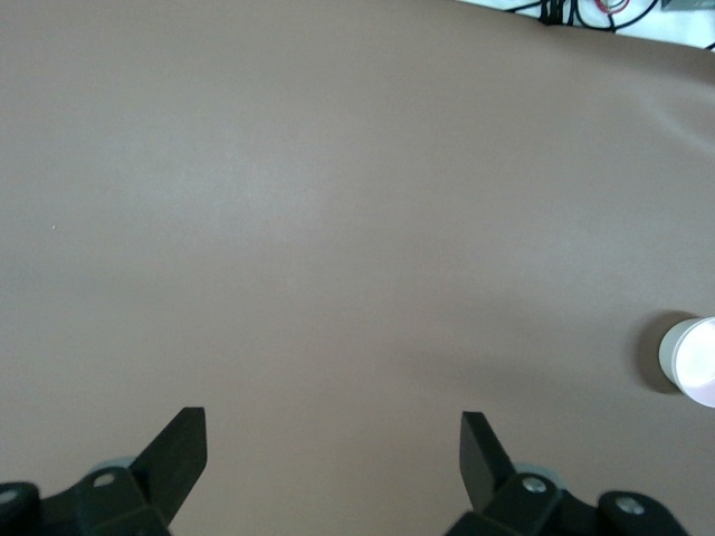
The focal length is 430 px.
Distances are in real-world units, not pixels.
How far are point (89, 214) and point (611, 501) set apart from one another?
0.699 meters

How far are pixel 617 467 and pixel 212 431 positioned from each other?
58.8cm

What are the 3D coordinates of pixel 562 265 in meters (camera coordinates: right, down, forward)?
(0.281, -0.011, 0.602)

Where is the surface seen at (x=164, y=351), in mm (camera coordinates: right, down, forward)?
(-286, 114, 627)

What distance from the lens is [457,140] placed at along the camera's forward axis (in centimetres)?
59.6

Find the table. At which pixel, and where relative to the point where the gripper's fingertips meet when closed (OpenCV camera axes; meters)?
[333,430], offset (-0.030, 0.167, 0.463)

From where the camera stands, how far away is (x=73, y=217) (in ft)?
2.031

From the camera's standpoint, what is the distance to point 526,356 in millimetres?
612

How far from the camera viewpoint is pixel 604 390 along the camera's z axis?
61.1cm

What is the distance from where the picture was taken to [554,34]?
58.3 cm

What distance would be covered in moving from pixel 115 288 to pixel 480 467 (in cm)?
63.5

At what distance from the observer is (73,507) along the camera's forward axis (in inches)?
3.94

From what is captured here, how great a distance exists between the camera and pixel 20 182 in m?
0.618

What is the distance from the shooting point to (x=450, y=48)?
588 millimetres

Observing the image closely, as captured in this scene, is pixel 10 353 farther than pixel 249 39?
Yes

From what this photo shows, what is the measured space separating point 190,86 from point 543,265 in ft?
1.815
